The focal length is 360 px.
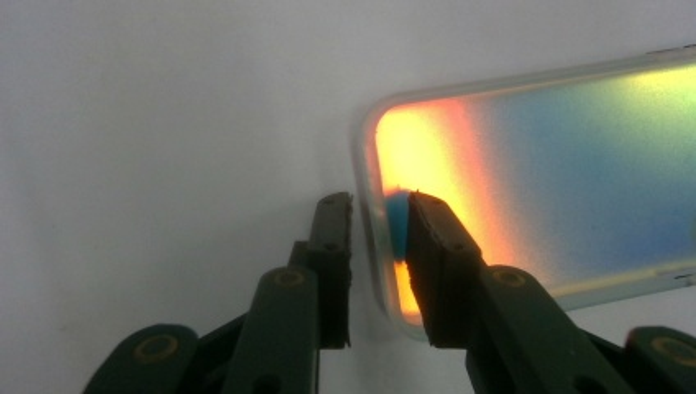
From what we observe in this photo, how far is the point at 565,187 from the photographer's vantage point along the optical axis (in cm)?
12.3

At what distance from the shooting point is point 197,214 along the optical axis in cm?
10.9

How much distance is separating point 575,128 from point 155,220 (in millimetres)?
140

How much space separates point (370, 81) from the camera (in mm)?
110

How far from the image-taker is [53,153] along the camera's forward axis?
0.339 ft

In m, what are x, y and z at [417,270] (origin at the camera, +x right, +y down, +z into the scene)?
(0.017, 0.018, 0.086)

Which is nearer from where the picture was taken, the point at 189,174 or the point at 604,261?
the point at 189,174

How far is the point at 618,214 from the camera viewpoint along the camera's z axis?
0.127 metres

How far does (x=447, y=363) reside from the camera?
0.113 meters

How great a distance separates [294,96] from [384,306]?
2.95 inches

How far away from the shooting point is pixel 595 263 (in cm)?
12.8

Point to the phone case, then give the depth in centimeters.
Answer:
(557,179), 12.3 centimeters

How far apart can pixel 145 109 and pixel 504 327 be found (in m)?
0.107

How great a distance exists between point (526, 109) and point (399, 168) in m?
0.047

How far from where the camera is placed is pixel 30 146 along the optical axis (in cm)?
10.2

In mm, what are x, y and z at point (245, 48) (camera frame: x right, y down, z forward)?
(-30, -43, 104)
